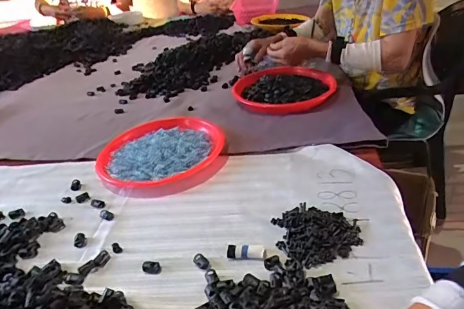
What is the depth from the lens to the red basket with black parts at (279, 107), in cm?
84.1
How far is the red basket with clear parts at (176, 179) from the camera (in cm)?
65.5
